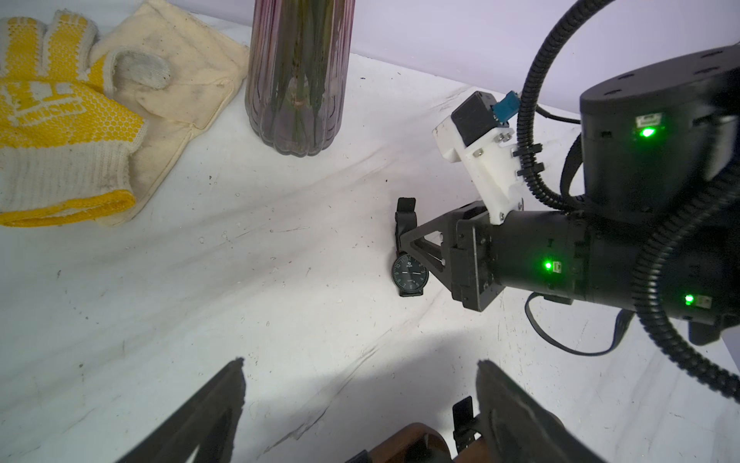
To check whether a tray fits between them, you run a ruler from the vase toward the yellow work glove. Which way in the picture does it point, right or left?
Answer:
left
To reach the yellow work glove from the image centre, should the gripper move towards or away from the image's right edge?
Answer:
away from
Would pushing the vase toward the gripper mean moving it leftward in the camera's view?
Answer:
no
